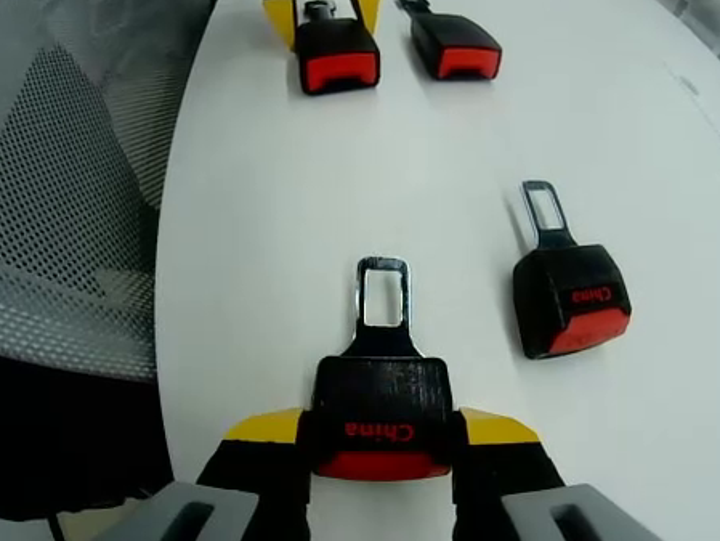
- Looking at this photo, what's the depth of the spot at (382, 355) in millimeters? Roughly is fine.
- The picture puts the spot at (382, 355) at a depth of 129 millimetres.
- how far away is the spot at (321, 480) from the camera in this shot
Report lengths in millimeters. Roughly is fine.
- The spot at (321, 480) is at a depth of 116 millimetres.
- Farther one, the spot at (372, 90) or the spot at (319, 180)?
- When the spot at (372, 90) and the spot at (319, 180) are compared by camera distance, the farther is the spot at (372, 90).
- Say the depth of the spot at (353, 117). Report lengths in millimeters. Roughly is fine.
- The spot at (353, 117) sits 192 millimetres from the camera.
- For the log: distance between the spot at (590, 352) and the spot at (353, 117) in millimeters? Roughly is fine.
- The Euclidean distance from the spot at (590, 352) to the spot at (353, 117) measures 184 millimetres.
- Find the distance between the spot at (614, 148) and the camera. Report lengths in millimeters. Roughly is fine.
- Along the camera's viewing axis, the spot at (614, 148) is 191 millimetres out.
